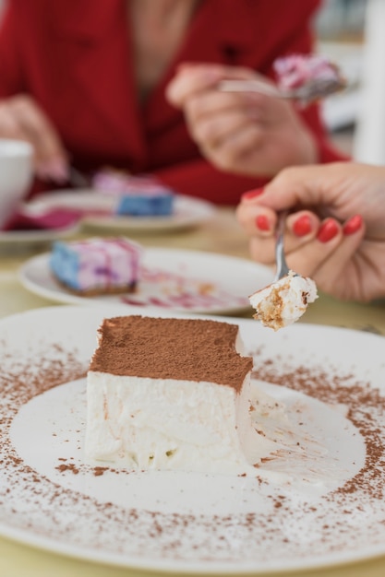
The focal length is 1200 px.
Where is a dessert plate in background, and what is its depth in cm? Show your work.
Position in the image: (167, 283)
Endpoints: (21, 281), (270, 281)
Span in pixels = 270 − 21 = 249 px
True span ≈ 20.4 cm
Depth = focal length × true span ÷ span in pixels = 1200 × 20.4 ÷ 249 = 98.3 cm
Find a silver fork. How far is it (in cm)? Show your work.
Position in the image: (290, 95)
Endpoints: (218, 87), (343, 88)
Span in pixels = √((343 − 218)² + (88 − 87)²) = 125 px
True span ≈ 11.7 cm
Depth = focal length × true span ÷ span in pixels = 1200 × 11.7 ÷ 125 = 112.3 cm
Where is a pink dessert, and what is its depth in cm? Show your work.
Position in the image: (97, 265)
Endpoints: (50, 264), (138, 266)
Span in pixels = √((138 − 50)² + (266 − 264)²) = 88 px
True span ≈ 7.1 cm
Depth = focal length × true span ÷ span in pixels = 1200 × 7.1 ÷ 88 = 96.8 cm
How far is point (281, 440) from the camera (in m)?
0.70
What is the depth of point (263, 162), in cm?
125.7
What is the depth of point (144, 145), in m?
1.57
